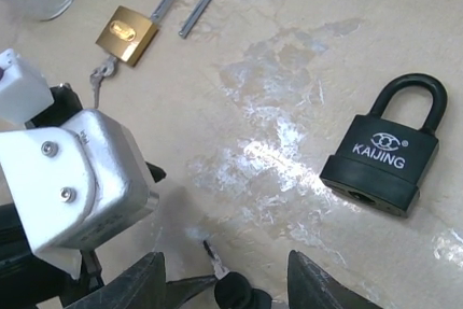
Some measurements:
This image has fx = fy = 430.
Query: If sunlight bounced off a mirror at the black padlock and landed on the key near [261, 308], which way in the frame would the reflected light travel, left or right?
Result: left
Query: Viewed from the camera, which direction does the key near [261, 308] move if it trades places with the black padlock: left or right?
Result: right
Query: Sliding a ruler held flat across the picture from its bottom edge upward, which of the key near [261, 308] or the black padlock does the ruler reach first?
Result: the key
